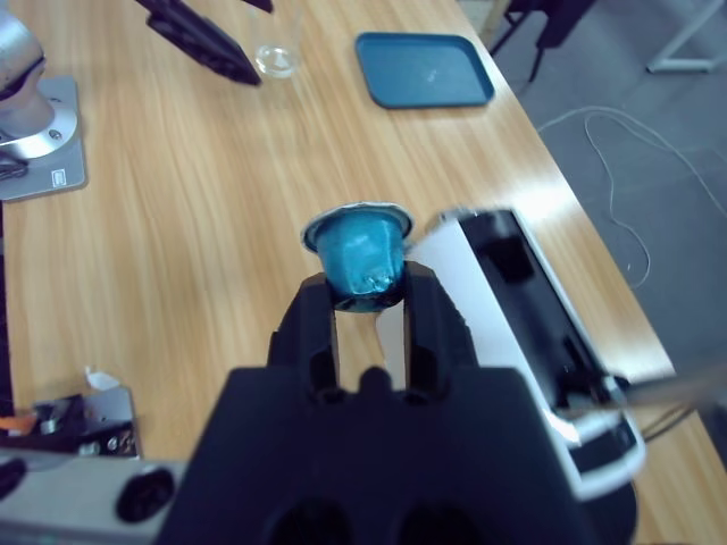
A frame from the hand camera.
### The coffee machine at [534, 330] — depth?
22.3cm.

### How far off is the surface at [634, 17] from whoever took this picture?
241.4cm.

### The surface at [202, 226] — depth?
42.8cm.

